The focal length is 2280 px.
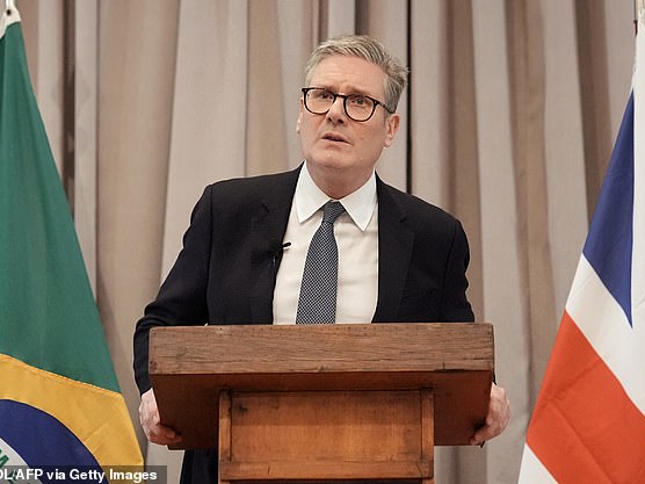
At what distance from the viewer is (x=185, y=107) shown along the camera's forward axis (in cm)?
732

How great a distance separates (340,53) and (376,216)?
1.31ft

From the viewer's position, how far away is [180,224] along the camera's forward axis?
718 cm

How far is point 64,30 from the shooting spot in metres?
7.41

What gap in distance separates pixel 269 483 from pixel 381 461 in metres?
0.19

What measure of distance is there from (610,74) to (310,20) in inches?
39.7

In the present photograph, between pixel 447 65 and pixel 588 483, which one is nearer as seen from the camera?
pixel 588 483

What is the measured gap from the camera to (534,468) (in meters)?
5.82

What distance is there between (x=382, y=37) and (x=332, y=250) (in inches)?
98.3

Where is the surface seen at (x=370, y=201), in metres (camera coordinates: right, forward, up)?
(0.12, 5.46, 0.10)

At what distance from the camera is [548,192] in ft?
24.3

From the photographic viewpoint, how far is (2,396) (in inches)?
242

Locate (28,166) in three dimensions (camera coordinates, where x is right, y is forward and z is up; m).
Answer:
(-0.84, 6.50, 0.21)

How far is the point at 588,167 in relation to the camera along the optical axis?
7.55m

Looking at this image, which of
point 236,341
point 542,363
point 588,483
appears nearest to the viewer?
point 236,341

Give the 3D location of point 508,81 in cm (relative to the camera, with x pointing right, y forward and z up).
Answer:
(61, 753, 53)

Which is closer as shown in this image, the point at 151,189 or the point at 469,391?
the point at 469,391

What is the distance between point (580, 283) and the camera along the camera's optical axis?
240 inches

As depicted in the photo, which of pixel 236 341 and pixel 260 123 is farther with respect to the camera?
pixel 260 123

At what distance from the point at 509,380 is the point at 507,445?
209mm

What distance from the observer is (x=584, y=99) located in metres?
7.60

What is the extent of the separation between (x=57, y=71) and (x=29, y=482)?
5.51 ft

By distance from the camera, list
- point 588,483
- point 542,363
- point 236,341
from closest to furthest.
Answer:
point 236,341
point 588,483
point 542,363
